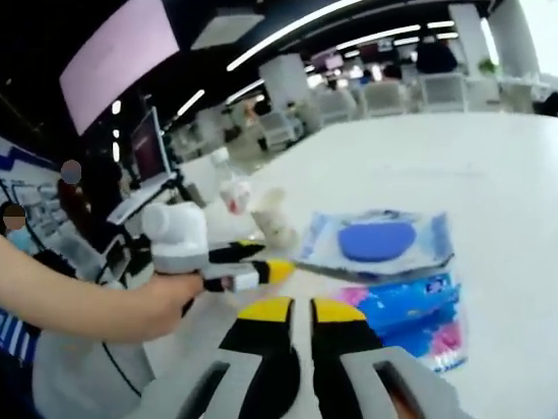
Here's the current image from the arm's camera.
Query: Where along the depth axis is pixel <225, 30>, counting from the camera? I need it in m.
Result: 2.279 metres
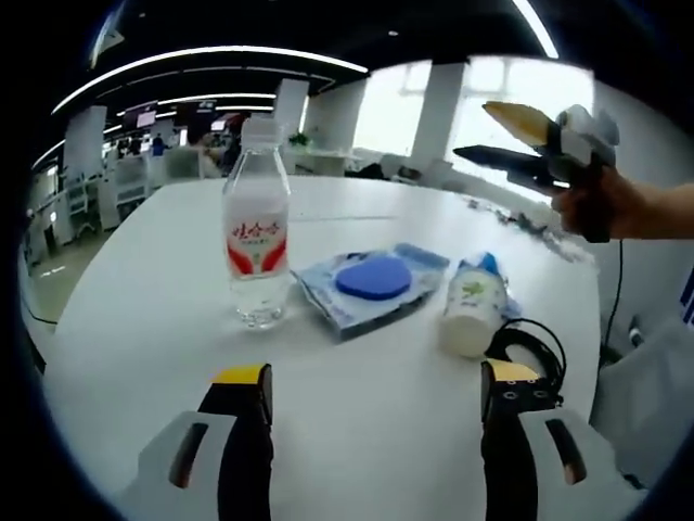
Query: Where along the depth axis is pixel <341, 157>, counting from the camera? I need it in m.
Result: 3.000 metres
